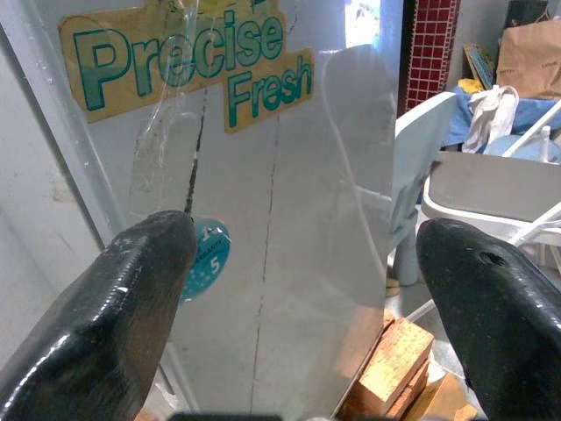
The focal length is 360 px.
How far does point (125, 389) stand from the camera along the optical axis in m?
0.063

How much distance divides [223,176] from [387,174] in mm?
380

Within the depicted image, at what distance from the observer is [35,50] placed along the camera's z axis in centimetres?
16.7

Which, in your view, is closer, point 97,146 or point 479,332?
point 479,332

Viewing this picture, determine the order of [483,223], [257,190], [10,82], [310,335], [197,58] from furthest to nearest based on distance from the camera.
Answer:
[483,223]
[310,335]
[257,190]
[197,58]
[10,82]

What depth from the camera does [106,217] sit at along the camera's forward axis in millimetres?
217

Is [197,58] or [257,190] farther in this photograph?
[257,190]

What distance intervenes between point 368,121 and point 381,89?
0.050 meters

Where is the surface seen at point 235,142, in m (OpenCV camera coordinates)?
(-0.038, -0.053, 0.280)

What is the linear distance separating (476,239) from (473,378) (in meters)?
0.030

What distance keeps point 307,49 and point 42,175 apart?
23.7 cm

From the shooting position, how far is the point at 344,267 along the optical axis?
533 mm

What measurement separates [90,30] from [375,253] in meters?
0.554

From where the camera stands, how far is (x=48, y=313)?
61mm

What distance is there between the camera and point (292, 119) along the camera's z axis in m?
0.333

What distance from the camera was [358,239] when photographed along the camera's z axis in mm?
549

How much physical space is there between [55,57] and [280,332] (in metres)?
0.352

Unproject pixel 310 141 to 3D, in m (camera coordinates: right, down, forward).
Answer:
(0.029, -0.070, 0.369)

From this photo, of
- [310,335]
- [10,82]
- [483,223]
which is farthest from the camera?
[483,223]

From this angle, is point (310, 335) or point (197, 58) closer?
point (197, 58)

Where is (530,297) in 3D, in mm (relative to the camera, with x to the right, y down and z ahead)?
(44, 16, 62)

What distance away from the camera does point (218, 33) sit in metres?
0.241

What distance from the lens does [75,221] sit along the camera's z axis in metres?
0.236
